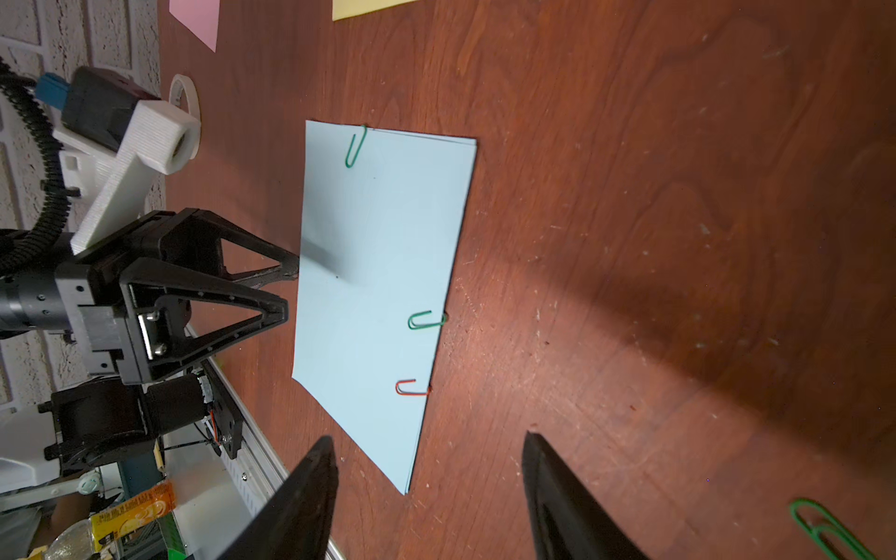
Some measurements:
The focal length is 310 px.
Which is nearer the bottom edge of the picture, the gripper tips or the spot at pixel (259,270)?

the gripper tips

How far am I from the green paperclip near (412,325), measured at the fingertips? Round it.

10 cm

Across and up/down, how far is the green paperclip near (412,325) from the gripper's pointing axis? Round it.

1 cm left, then 2 cm down

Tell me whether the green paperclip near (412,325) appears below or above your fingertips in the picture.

above

